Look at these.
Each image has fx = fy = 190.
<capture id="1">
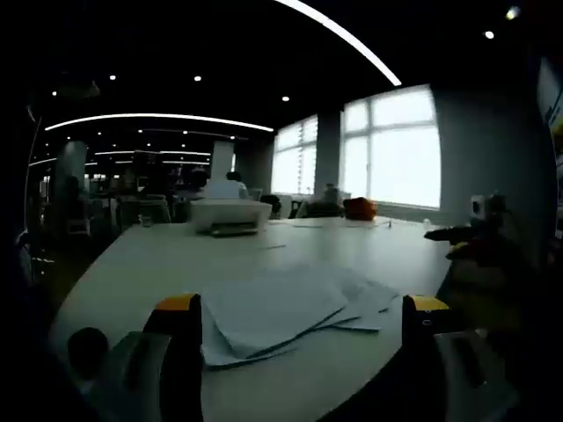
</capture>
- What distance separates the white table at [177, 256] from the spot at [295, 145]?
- 4.02 m
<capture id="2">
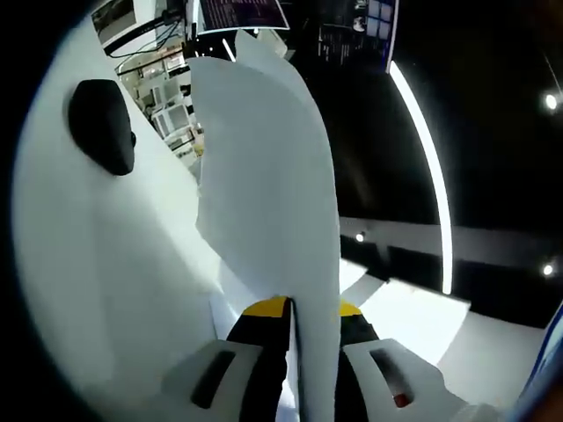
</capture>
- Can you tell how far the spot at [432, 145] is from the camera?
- 1.26 m
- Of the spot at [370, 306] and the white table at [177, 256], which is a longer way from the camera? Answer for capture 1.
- the white table at [177, 256]
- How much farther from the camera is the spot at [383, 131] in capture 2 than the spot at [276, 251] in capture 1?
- 1.30 m
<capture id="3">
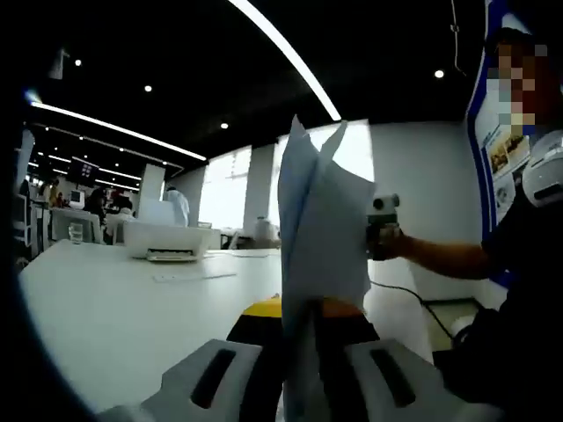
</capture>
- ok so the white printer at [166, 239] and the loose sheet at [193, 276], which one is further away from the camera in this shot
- the white printer
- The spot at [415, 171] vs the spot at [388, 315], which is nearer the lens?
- the spot at [388, 315]
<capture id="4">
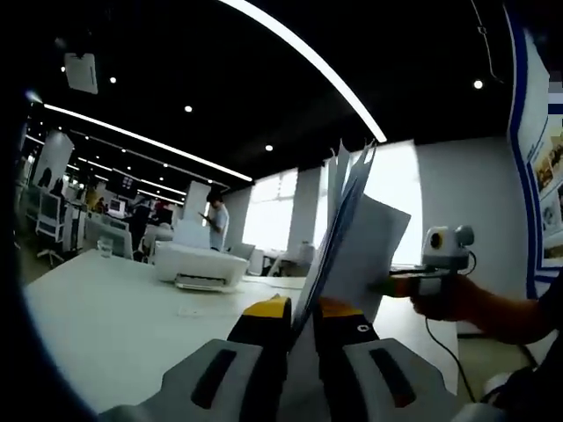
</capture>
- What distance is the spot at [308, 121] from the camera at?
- 2.69 m
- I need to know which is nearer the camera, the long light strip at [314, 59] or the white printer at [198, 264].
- the white printer
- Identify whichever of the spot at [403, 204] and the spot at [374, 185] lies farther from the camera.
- the spot at [374, 185]
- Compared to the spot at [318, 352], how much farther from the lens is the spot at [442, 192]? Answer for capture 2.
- 1.30 m
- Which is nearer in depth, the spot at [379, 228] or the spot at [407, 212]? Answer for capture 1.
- the spot at [379, 228]
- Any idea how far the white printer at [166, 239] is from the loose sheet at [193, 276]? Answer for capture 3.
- 0.30 m
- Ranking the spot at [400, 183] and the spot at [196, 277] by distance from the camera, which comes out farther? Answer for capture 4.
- the spot at [400, 183]
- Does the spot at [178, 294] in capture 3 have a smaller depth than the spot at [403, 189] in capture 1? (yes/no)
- yes
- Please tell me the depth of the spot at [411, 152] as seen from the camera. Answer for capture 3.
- 2.17 m
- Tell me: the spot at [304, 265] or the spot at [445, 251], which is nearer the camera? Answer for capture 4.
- the spot at [445, 251]
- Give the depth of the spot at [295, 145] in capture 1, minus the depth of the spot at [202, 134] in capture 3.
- 0.70 m
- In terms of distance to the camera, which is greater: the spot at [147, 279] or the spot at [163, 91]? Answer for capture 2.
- the spot at [163, 91]
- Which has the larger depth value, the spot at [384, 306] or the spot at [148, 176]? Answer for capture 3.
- the spot at [148, 176]
